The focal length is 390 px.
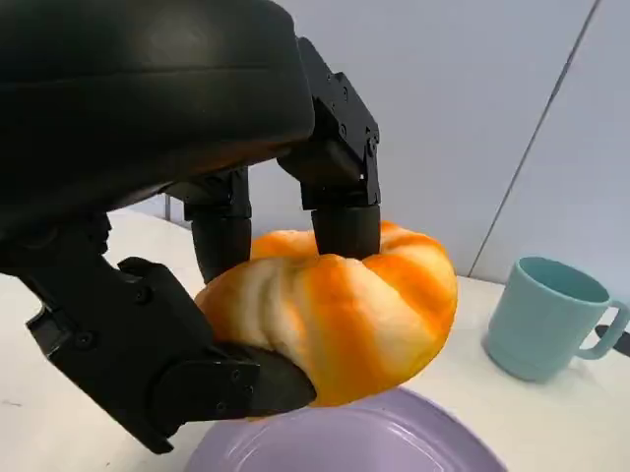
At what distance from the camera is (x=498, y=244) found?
0.493 m

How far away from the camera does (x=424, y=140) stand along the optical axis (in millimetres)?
431

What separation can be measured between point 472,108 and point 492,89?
0.025 meters

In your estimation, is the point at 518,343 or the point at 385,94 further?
the point at 385,94

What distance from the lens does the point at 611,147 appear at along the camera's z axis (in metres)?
0.415

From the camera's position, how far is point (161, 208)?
1.674 ft

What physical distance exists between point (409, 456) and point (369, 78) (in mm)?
345

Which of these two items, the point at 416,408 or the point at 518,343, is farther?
the point at 518,343

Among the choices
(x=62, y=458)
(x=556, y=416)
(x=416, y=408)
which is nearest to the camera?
(x=62, y=458)

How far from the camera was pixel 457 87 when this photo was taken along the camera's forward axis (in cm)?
39.8

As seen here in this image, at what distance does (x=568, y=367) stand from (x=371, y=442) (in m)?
0.256

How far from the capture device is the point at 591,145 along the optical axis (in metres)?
0.415

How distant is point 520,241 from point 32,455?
512mm

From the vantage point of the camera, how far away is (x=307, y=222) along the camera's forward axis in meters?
0.508

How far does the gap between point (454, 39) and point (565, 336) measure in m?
0.294

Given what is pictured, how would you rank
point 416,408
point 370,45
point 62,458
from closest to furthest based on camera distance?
1. point 62,458
2. point 416,408
3. point 370,45

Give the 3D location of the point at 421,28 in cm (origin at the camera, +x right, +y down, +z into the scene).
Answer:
(9.8, -20.4, 37.2)

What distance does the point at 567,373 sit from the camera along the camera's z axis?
38.6 cm

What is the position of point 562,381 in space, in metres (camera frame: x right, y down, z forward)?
(0.236, 0.141, 0.374)

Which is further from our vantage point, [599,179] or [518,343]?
[599,179]

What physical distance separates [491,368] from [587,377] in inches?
4.25

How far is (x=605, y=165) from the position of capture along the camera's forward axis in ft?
1.397

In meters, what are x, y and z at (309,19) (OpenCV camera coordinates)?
(-0.011, -0.215, 0.376)
